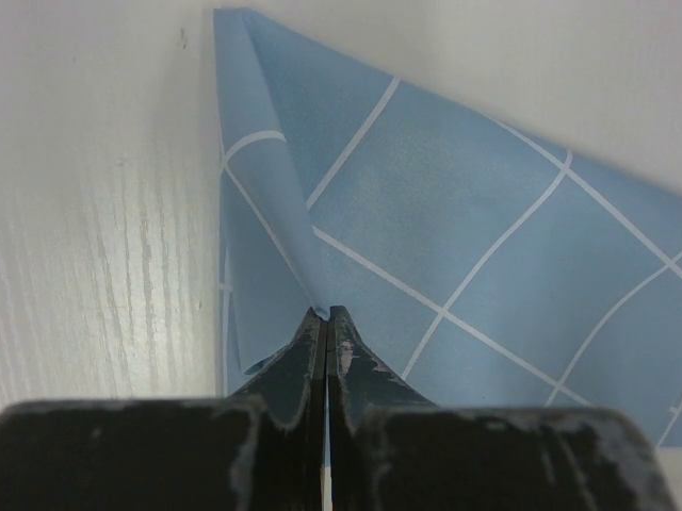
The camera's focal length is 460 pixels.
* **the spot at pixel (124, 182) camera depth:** 17.8 centimeters
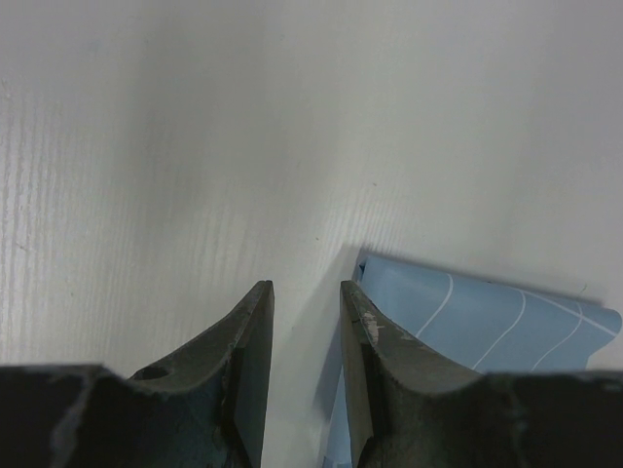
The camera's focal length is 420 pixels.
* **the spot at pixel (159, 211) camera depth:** 20.7 centimeters
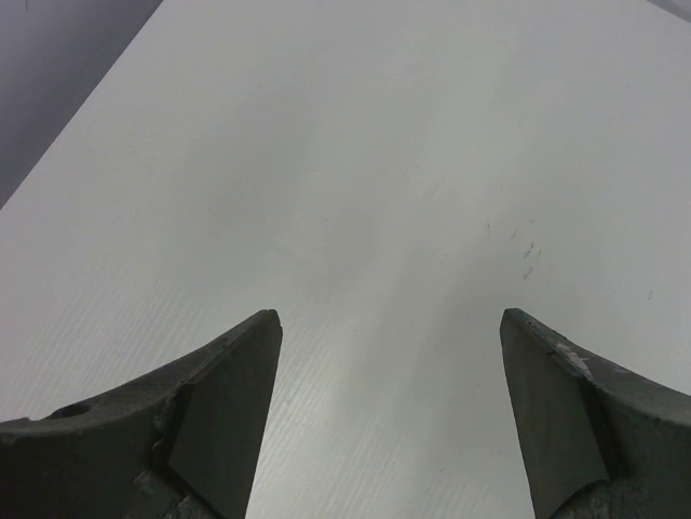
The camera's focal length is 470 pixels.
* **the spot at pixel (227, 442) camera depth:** 10.4 centimeters
